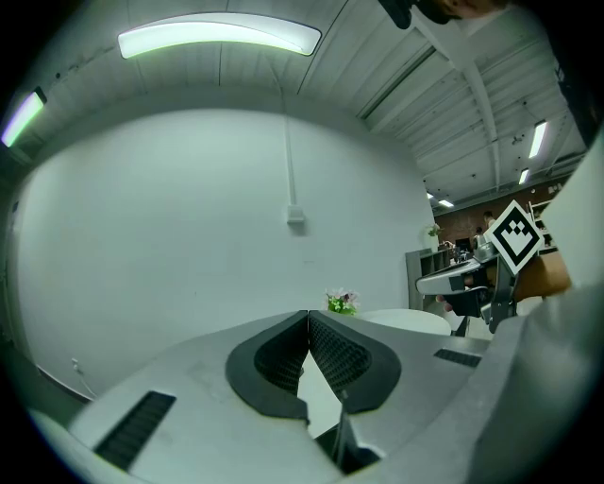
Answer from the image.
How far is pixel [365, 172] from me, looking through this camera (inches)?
approximately 42.0 in
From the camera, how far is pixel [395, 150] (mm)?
approximately 1392 mm
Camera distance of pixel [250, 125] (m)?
approximately 0.755 m
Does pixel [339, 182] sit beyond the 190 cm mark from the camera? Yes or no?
no
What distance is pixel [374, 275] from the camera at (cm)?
approximately 93.1 cm
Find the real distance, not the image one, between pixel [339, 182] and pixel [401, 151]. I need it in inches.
approximately 54.0 in
